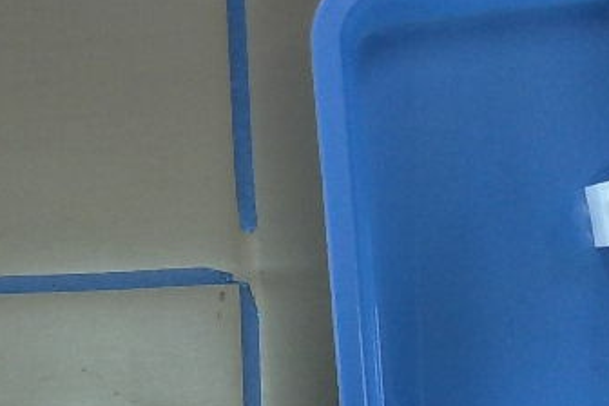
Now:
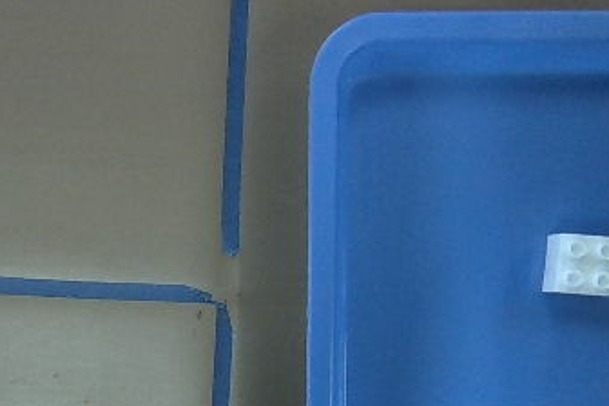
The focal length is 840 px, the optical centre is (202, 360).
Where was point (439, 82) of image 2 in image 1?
[453, 28]
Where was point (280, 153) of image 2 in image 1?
[290, 121]
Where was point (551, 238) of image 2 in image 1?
[590, 189]
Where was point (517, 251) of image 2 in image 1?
[553, 198]
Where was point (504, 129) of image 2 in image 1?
[528, 70]
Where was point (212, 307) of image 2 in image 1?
[235, 287]
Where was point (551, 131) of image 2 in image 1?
[581, 66]
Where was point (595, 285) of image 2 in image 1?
out of view
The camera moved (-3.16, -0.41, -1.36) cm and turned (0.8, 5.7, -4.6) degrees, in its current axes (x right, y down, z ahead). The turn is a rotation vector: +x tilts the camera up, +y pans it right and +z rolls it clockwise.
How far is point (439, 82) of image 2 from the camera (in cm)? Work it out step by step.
In image 1: (453, 28)
Lens distortion: small
Corrected for the turn = (453, 28) rotated by (-0.8, -5.7, 4.6) degrees = (388, 67)
Disparity in x = 388 − 439 = -51 px
Pixels from centre = 388 − 202 = 186 px
Depth = (focal length × move right − pixels from centre × move ahead) / disparity = (840 × (-3.16) − 186 × (-1.36)) / (-51) = (-2654.4 − (-252.96)) / (-51) = -2401.44 / (-51) = 47.1 cm
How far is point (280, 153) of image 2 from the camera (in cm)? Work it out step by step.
In image 1: (290, 121)
Lens distortion: small
Corrected for the turn = (290, 121) rotated by (-0.8, -5.7, 4.6) degrees = (224, 140)
Disparity in x = 224 − 280 = -56 px
Pixels from centre = 224 − 202 = 22 px
Depth = (focal length × move right − pixels from centre × move ahead) / disparity = (840 × (-3.16) − 22 × (-1.36)) / (-56) = (-2654.4 − (-29.92)) / (-56) = -2624.48 / (-56) = 46.9 cm
